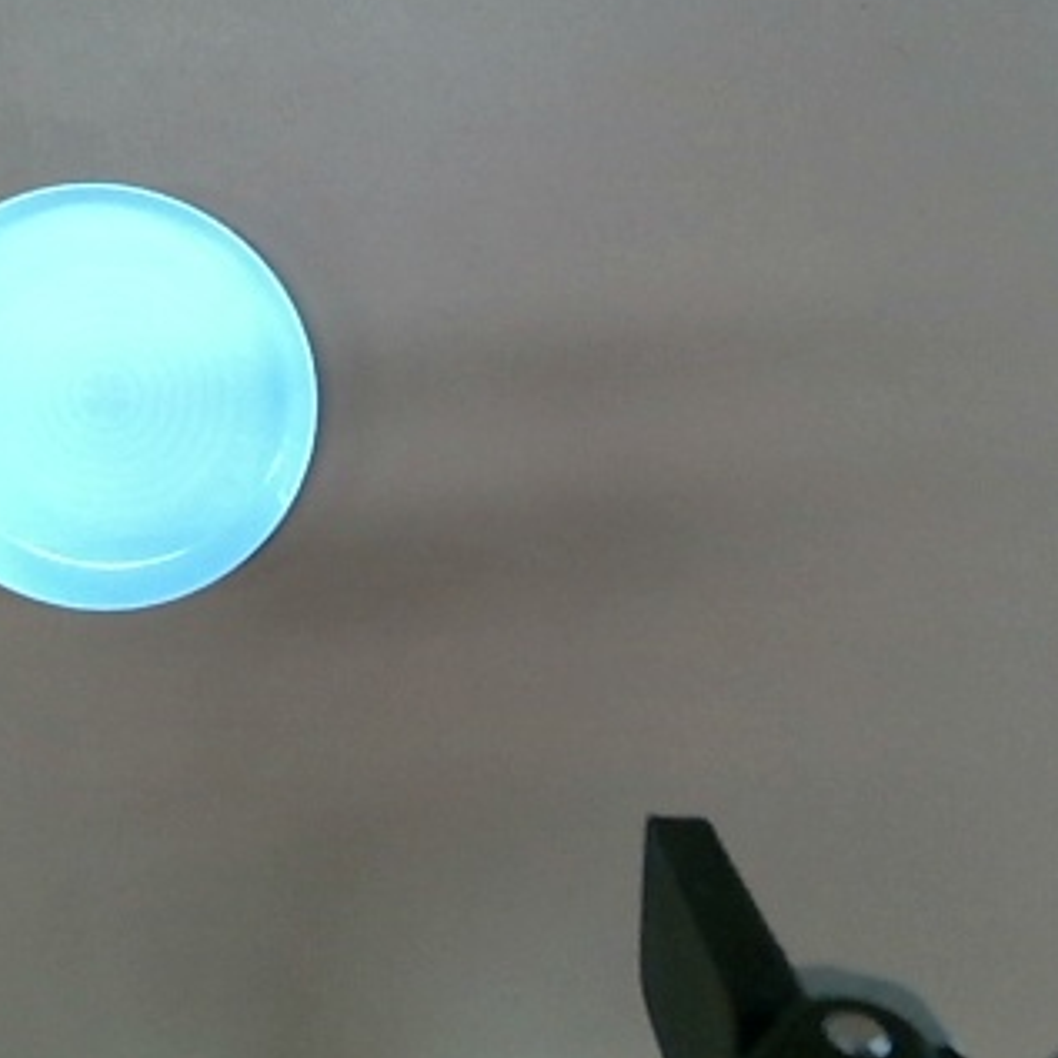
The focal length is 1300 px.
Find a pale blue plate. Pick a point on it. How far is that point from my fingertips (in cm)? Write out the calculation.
Where the fingertips would meet: at (277, 849), depth: about 16.4 cm
Pale blue plate: at (98, 372), depth: about 55.8 cm
Ahead = object depth - fingertip depth = 55.8 - 16.4 = 39.4 cm
Right of the fingertips: about -10.3 cm
Down from the fingertips: about -6.3 cm
Straight-line distance = sqrt(ahead^2 + right^2 + down^2) = sqrt(39.4^2 + (-10.3)^2 + (-6.3)^2) = 41.2 cm
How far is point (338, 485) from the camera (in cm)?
57.0
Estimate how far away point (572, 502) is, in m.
0.572
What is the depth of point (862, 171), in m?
0.547
